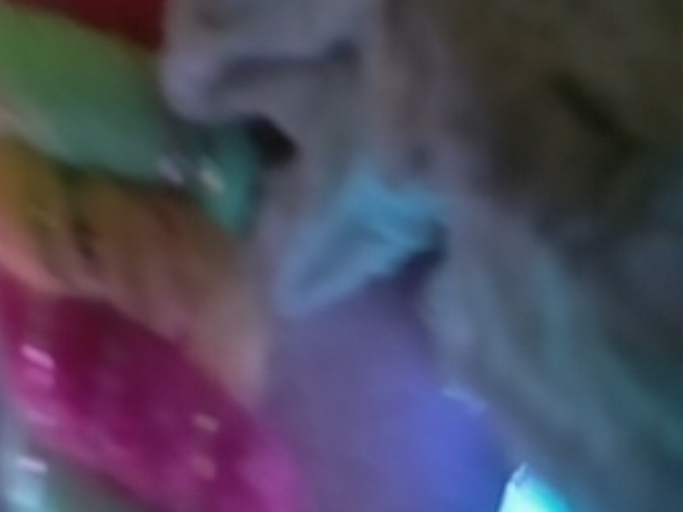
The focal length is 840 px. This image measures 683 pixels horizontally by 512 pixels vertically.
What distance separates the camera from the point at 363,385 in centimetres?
6.9

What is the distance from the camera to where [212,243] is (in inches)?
2.04

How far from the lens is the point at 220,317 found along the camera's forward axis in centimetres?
5.3

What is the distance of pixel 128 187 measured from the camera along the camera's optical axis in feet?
0.159

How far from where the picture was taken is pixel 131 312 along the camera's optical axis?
0.049m

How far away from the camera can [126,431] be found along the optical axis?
5.0cm

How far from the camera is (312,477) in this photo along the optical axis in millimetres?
72

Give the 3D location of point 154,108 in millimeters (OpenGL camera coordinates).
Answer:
(-11, 9, -48)

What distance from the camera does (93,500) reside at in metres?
0.050

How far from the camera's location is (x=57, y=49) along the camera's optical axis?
4.5 centimetres
